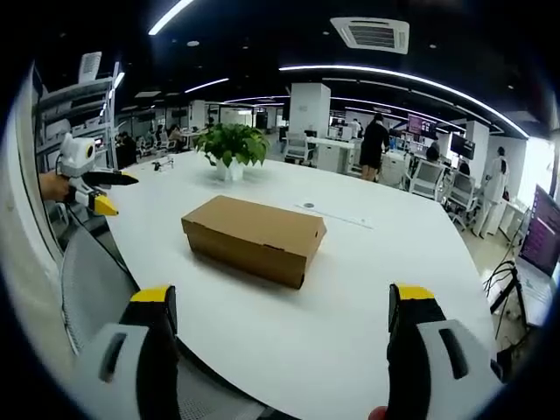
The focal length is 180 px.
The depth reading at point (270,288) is 0.34 meters.
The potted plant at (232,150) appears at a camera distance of 0.81 meters.
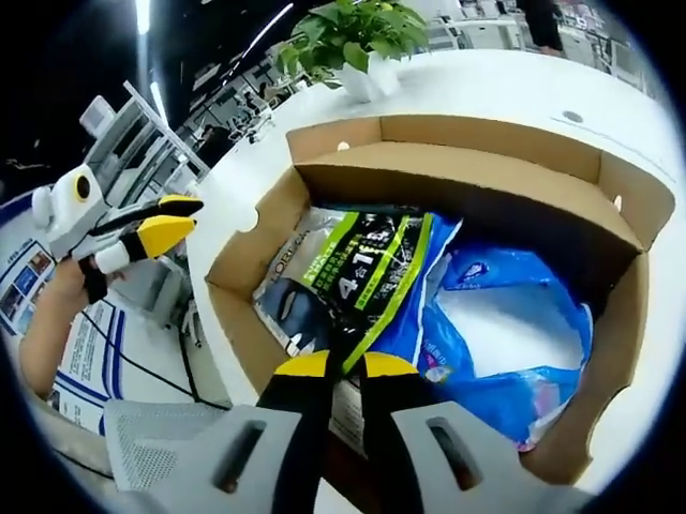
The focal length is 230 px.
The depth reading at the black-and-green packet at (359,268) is 0.15 meters.
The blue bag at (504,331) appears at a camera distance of 0.09 meters.
